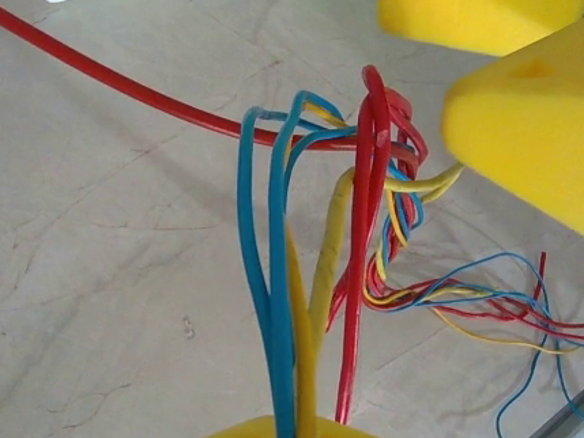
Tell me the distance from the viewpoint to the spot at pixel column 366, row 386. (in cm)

29.9 cm

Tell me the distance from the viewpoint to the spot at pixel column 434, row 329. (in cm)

32.5 cm

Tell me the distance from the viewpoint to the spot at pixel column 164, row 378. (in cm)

25.3 cm

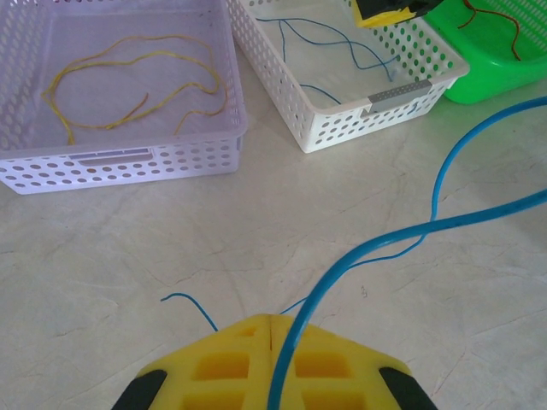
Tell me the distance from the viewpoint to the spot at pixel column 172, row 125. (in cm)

41.1 cm

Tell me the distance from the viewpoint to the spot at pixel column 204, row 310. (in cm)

31.5 cm

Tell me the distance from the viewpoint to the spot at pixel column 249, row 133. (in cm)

41.6 cm

